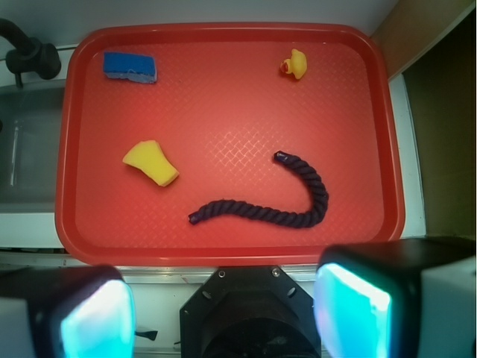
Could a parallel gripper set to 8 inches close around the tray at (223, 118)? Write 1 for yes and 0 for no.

0

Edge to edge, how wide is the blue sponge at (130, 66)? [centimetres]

3.3 centimetres

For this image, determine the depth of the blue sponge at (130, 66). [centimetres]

29.6 centimetres

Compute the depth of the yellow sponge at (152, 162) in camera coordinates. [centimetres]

26.6 centimetres

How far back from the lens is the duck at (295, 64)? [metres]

0.290 metres

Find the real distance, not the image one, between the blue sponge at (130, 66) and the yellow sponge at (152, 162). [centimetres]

13.2 centimetres

